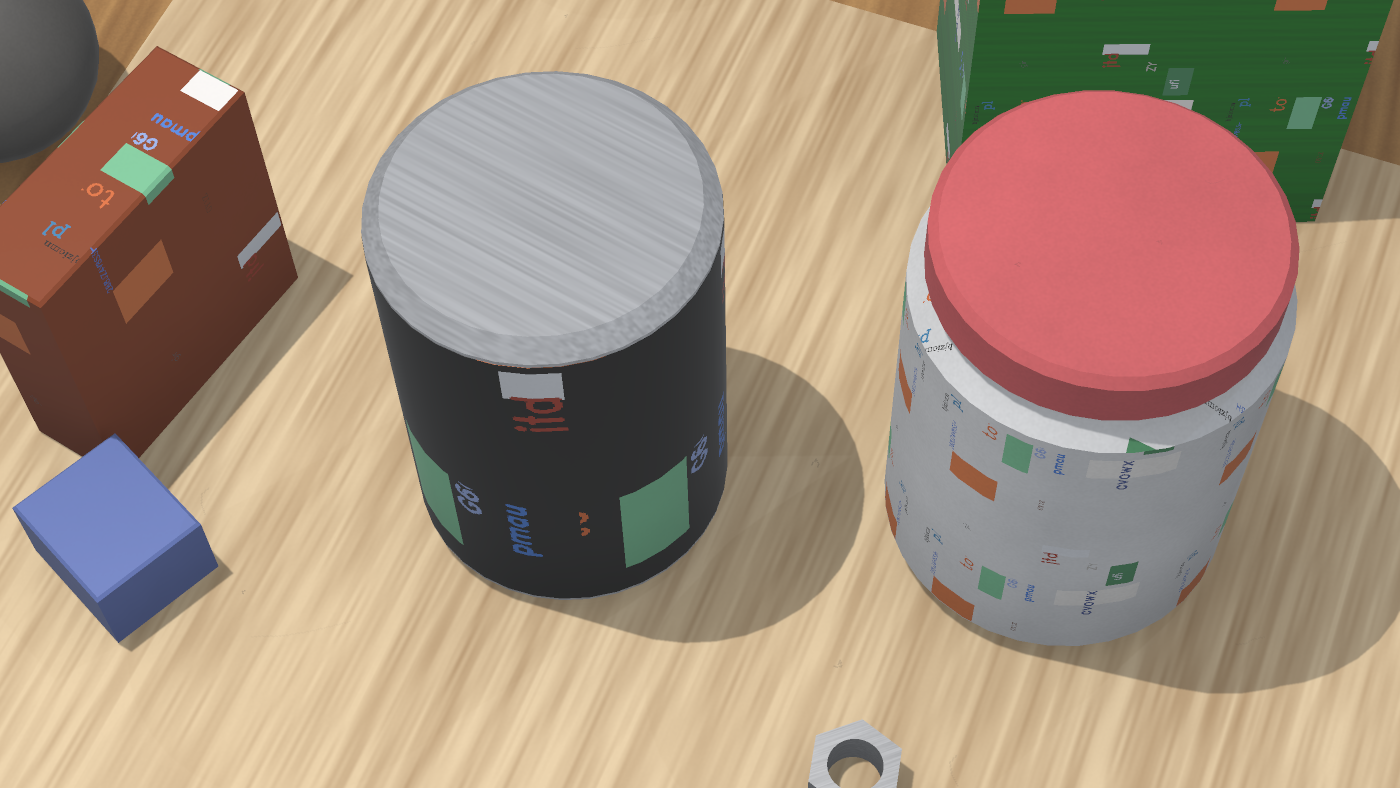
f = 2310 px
Q1. Please report the distance between the lens and the can seen at (556,328). Measure in inches.
A1. 17.8 in

Q2. Please report the distance between the lens and the block seen at (116,537). Measure in inches.
A2. 20.8 in

Q3. Please report the distance between the lens and the jar seen at (1085,363). Measure in inches.
A3. 17.4 in

Q4. Please report the distance between the lens and the spot at (1329,603). Measure in inches.
A4. 21.2 in

Q5. Please report the distance between the lens and the box seen at (139,257). Measure in inches.
A5. 20.6 in

Q6. Please report the distance between the lens and the spot at (1260,471). Measure in inches.
A6. 22.0 in

